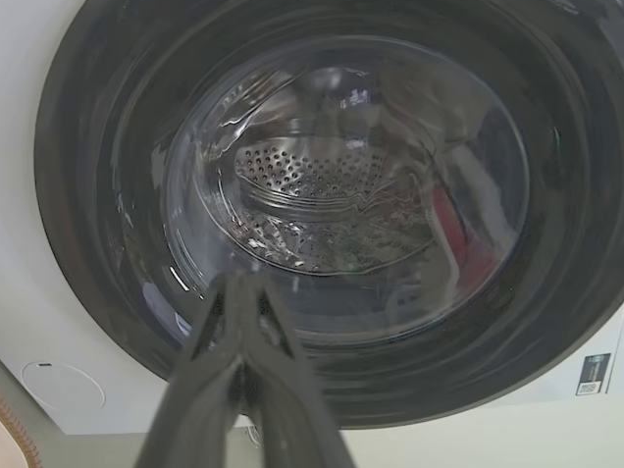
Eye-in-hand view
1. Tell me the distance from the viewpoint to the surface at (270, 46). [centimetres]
30.9
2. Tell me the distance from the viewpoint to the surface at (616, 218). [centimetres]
36.0
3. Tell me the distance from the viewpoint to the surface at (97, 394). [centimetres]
53.0
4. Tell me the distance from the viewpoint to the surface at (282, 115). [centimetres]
36.5
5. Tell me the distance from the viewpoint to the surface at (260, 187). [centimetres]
40.9
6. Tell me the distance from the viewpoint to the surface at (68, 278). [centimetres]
38.1
